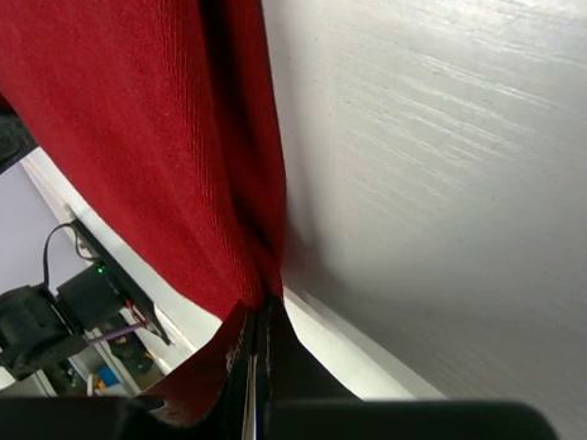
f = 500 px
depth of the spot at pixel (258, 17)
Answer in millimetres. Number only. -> 90
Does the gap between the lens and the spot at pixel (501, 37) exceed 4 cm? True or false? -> True
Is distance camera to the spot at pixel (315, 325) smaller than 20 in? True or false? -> True
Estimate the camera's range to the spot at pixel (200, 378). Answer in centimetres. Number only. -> 8.4
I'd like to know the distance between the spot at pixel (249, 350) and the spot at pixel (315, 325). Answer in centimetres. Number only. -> 6.7
